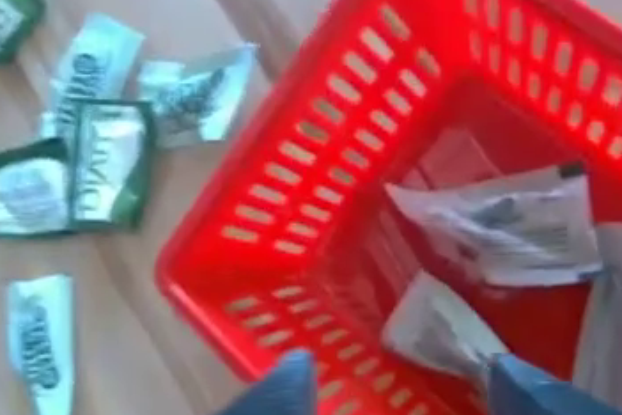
Operator: If I add a logo on one half, which half makes it overlap the green packet near 116,121, right or left?
Robot: left
Operator: A person stands in front of the camera, facing it. Which of their hands, right or left, is nearer to the green packet near 116,121?
Robot: right
